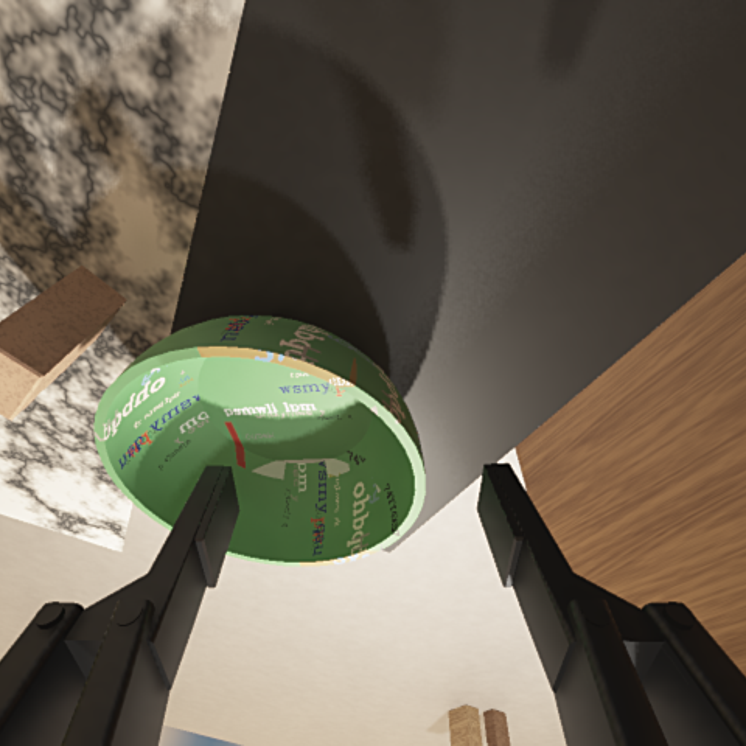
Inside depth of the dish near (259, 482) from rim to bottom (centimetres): 4.4
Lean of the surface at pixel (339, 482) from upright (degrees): 37
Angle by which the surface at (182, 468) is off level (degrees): 68
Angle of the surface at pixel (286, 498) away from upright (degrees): 31
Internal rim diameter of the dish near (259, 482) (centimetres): 11.8
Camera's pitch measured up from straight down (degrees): 38
